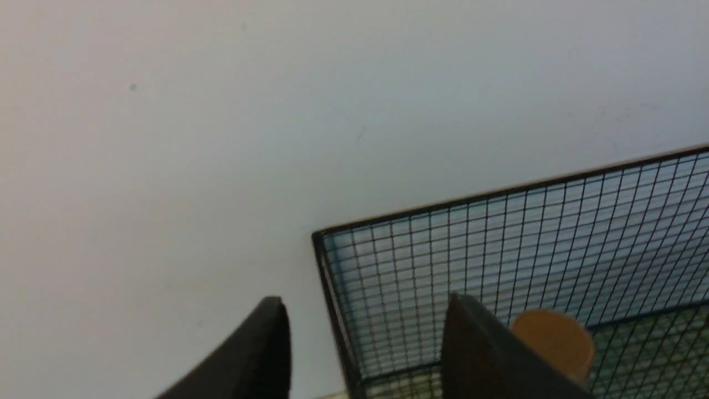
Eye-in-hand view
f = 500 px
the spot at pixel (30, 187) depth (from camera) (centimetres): 25.6
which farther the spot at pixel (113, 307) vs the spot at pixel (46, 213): spot at pixel (113, 307)
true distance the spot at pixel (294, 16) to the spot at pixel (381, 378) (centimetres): 35.3
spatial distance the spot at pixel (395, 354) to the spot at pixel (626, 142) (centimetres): 26.1
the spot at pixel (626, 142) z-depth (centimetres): 31.6
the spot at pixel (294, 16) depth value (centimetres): 22.1
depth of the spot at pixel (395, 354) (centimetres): 45.6
